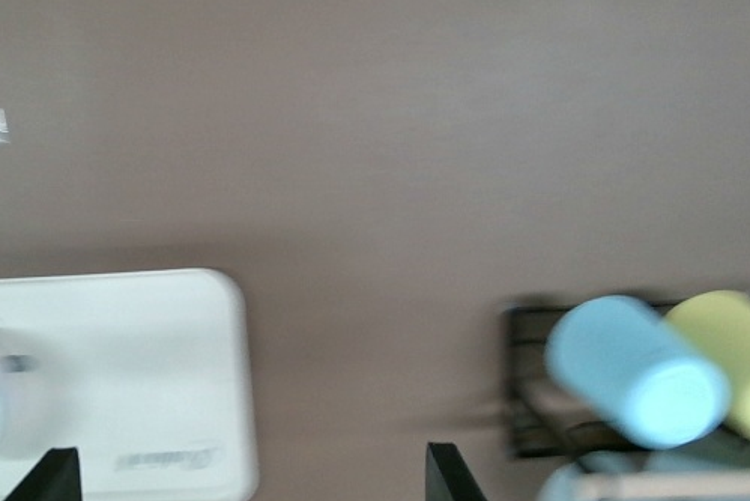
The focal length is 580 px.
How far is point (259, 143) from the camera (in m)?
0.485
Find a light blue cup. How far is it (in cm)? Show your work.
Position in the image: (613, 355)
Endpoints: (604, 417), (672, 329)
Apparent span = sqrt((672 - 604)**2 + (417 - 329)**2) = 111 px
Actual span ~ 6.9 cm
Distance from the camera = focal length * actual span / apparent span = 580 * 6.9 / 111 = 36.1 cm
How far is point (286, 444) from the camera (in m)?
0.516
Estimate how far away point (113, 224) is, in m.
0.496
